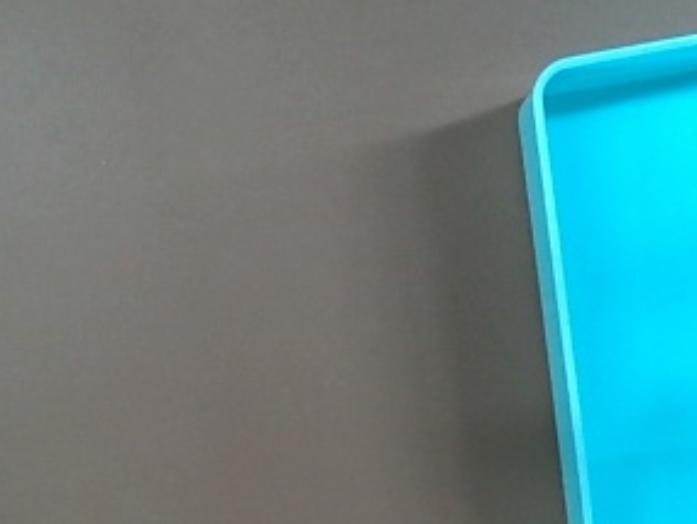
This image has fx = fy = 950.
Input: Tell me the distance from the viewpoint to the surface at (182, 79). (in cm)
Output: ~48.7 cm
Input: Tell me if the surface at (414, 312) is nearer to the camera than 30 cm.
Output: no
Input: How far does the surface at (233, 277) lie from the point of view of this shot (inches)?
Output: ~19.6 in
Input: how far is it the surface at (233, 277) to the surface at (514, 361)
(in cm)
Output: ~15.4 cm
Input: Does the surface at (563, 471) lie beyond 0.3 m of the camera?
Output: yes
